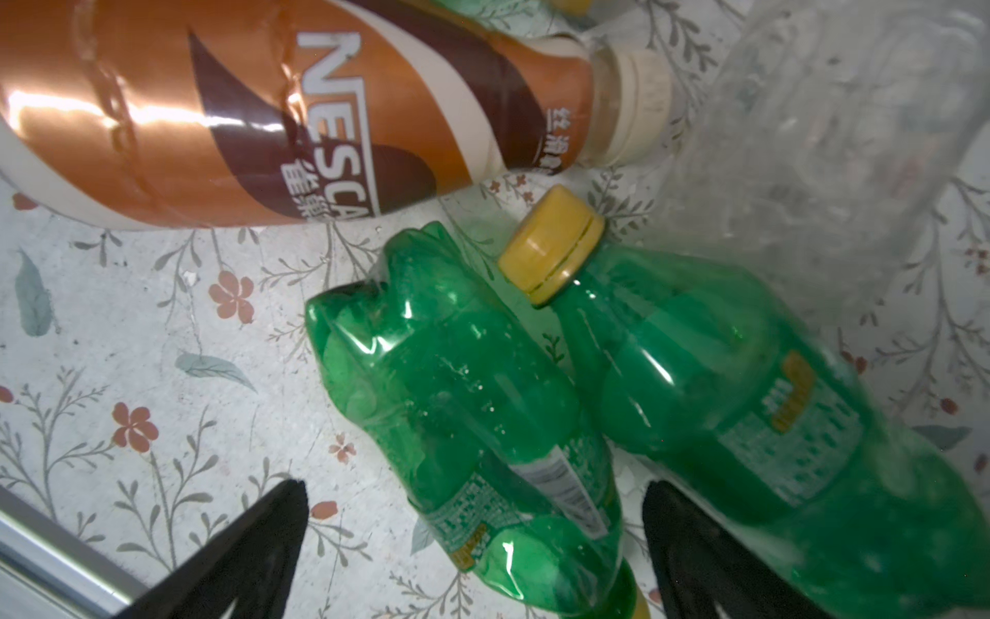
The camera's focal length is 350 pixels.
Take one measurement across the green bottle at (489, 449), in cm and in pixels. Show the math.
True size ~ 6.0 cm
Endpoints: (413, 507), (573, 388)
Size in pixels = sqrt((573 - 413)**2 + (507 - 388)**2) = 199 px
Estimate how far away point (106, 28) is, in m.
0.066
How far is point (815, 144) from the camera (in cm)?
13.4
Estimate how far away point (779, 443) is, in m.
0.081
